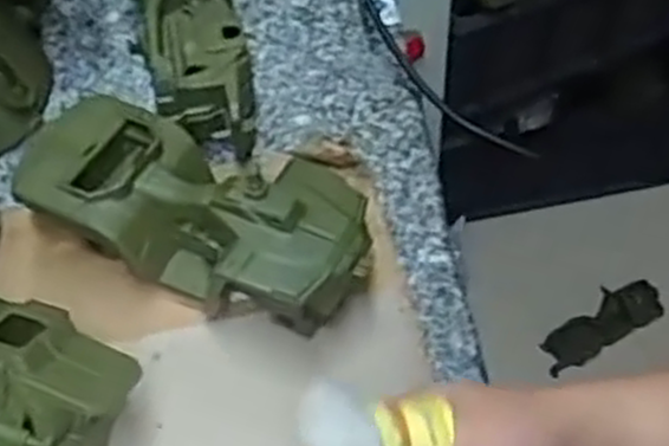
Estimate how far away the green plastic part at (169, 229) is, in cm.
46.3
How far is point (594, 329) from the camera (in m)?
1.242
